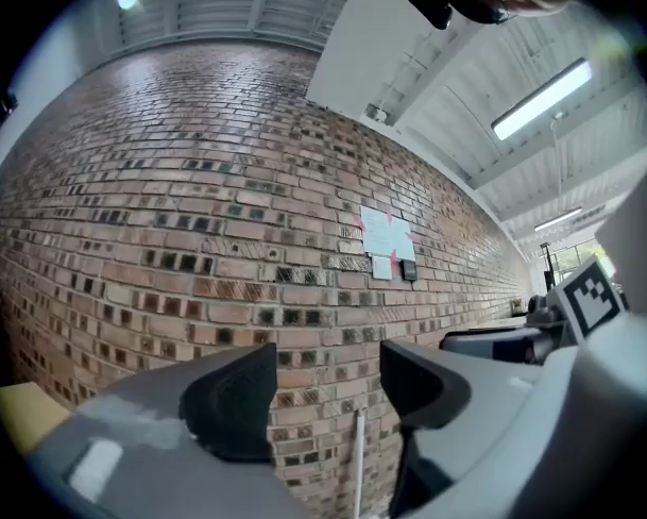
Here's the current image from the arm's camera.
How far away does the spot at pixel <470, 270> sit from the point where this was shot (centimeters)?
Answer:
About 90 cm
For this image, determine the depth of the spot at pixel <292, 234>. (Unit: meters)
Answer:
About 0.51 m
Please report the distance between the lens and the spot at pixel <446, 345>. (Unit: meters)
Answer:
About 0.12 m
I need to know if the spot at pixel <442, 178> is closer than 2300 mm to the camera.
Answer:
Yes
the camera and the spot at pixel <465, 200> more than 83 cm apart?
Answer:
Yes
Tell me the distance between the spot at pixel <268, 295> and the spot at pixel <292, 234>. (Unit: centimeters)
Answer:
About 20 cm
